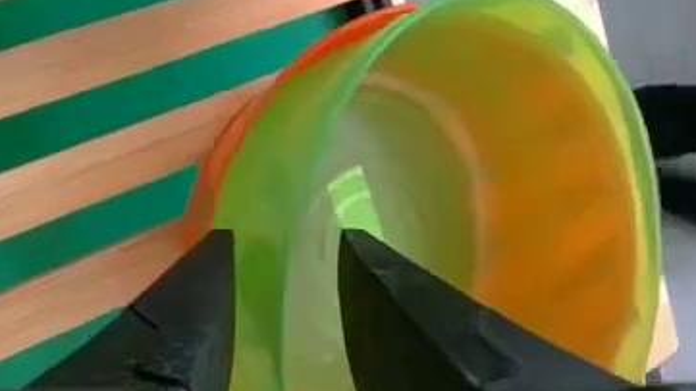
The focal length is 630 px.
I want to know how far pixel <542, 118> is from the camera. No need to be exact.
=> 17 cm.
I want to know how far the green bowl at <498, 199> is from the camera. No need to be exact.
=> 19 cm.
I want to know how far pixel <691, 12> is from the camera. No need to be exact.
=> 178 cm.
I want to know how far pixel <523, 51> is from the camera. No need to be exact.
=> 16 cm.
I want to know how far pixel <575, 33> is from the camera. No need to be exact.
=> 15 cm.
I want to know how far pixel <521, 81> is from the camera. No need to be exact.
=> 16 cm.
